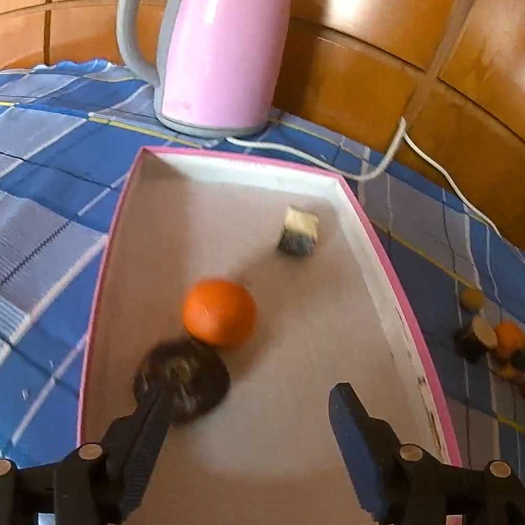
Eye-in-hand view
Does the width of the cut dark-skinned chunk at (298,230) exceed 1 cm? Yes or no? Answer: Yes.
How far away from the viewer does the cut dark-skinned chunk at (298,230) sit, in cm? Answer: 21.6 cm.
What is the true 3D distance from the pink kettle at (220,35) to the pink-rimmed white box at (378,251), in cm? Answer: 25.8 cm.
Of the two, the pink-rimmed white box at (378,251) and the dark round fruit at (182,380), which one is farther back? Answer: The pink-rimmed white box.
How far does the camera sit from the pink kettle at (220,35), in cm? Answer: 23.8 cm.
